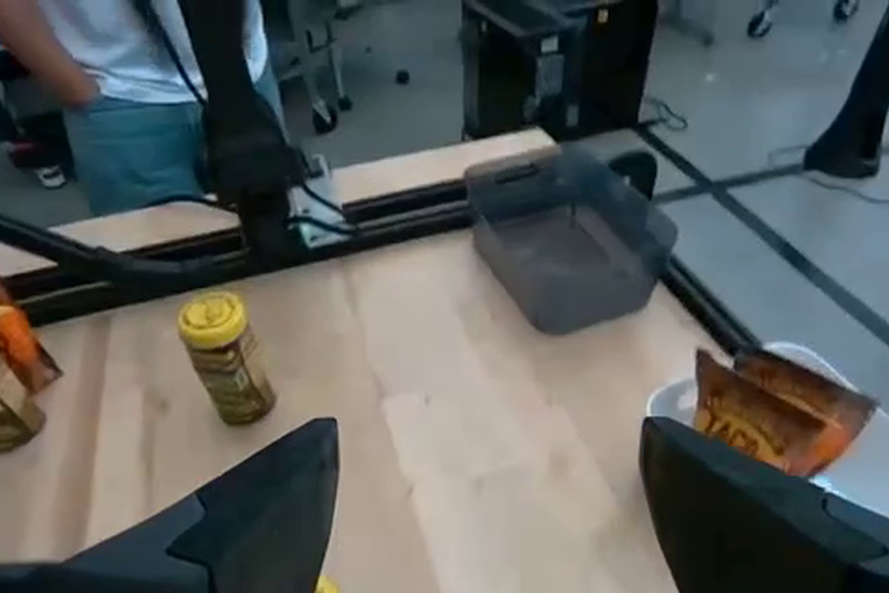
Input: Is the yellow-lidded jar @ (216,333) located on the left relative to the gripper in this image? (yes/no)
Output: yes
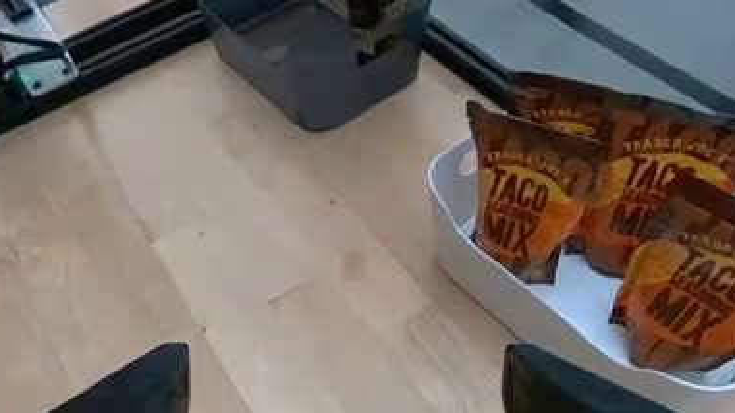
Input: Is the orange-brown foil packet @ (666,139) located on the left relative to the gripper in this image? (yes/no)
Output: no
